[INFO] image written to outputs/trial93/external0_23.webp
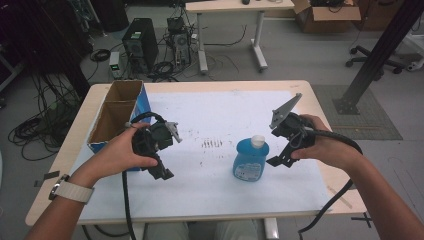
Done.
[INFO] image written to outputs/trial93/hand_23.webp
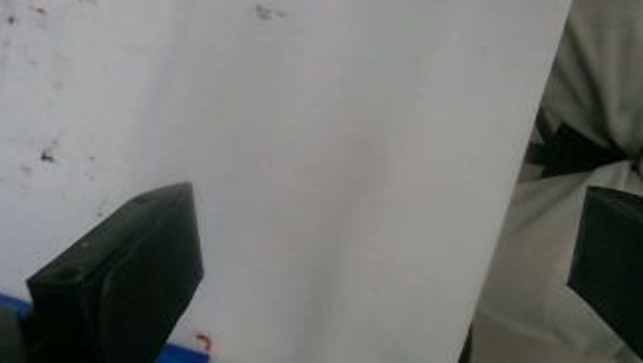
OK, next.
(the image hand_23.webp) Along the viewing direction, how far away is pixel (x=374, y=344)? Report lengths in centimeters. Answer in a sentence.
From the lens, pixel (x=374, y=344) is about 24.6 cm away.

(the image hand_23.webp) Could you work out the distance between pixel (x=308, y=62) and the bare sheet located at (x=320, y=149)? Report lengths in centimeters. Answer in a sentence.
The estimated distance from the bare sheet located at (x=320, y=149) to pixel (x=308, y=62) is 4.8 cm.

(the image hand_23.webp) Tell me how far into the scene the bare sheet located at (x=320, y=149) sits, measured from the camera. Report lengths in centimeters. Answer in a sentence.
The z-distance from the camera to the bare sheet located at (x=320, y=149) is 24.1 cm.

